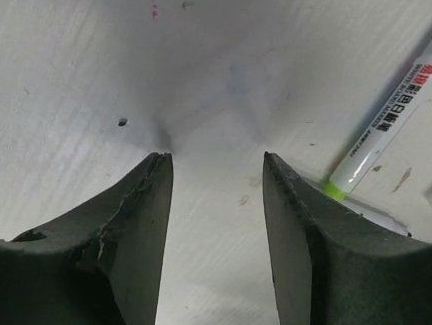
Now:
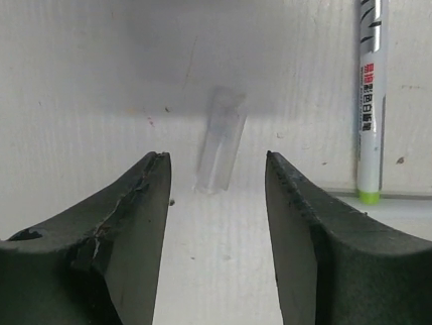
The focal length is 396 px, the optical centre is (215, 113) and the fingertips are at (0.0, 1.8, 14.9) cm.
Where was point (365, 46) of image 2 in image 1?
out of view
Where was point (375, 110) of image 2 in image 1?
[403, 114]
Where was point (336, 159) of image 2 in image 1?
[324, 146]
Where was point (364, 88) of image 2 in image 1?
[408, 87]
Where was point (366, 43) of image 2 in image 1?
out of view
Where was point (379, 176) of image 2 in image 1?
[360, 177]
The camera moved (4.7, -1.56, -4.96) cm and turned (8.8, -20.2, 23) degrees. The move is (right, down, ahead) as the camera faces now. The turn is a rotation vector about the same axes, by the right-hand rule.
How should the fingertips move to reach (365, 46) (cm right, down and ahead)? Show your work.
Match in image 1: out of view, so can't triangulate
Estimated depth: about 15.6 cm
Right of the camera = (x - centre x) * depth / focal length = (365 - 215) * 15.6 / 396 = 5.9 cm
Down from the camera = (y - centre y) * depth / focal length = (46 - 113) * 15.6 / 396 = -2.6 cm
From the fingertips = (right, down, depth) - fingertips = (5.9, -2.6, 15.6) - (0.0, 1.8, 14.9) = (5.9, -4.4, 0.7) cm
Between the fingers? no
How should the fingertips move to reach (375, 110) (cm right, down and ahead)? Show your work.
Match in image 1: (403, 114)
Lens distortion: small
Without the rotation = (403, 114) rotated by (-8.8, 20.2, -23) degrees = (607, 55)
Shift in x = 607 - 375 = 232 px
Pixels from centre = 607 - 215 = 392 px
Depth = (focal length * move right - pixels from centre * move ahead) / shift = (396 * 4.7 - 392 * (-4.96)) / 232 = (1861.2 - (-1944.32)) / 232 = 3805.52 / 232 = 16.4 cm
Right of the camera = (x - centre x) * depth / focal length = (375 - 215) * 16.4 / 396 = 6.6 cm
Down from the camera = (y - centre y) * depth / focal length = (110 - 113) * 16.4 / 396 = -0.1 cm
From the fingertips = (right, down, depth) - fingertips = (6.6, -0.1, 16.4) - (0.0, 1.8, 14.9) = (6.6, -1.9, 1.5) cm
Between the fingers? no
